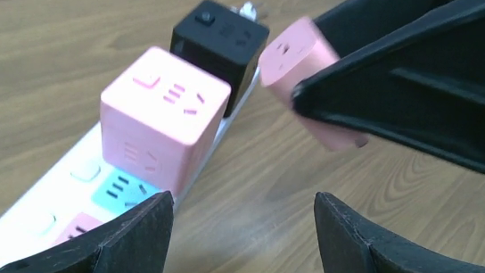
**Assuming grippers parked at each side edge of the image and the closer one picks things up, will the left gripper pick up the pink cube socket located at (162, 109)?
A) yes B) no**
A) yes

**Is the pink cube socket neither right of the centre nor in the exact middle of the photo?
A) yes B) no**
A) yes

